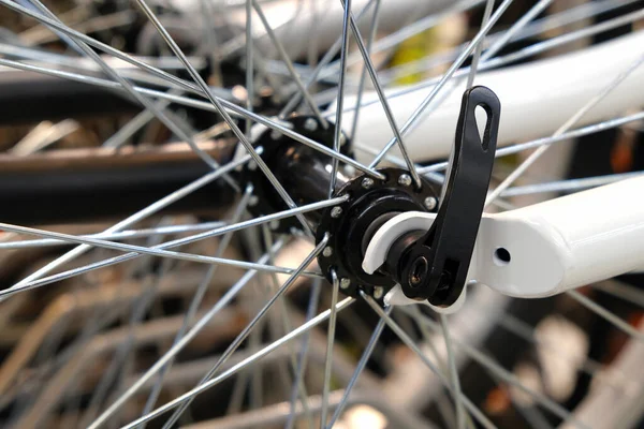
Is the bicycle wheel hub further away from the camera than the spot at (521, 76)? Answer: no
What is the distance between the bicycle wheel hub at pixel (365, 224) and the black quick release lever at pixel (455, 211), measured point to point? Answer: 1.8 inches
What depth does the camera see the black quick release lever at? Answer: 13.2 inches
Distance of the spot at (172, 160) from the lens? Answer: 18.0 inches
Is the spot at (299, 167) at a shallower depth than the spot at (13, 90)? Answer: yes
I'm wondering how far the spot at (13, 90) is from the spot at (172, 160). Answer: 5.4 inches
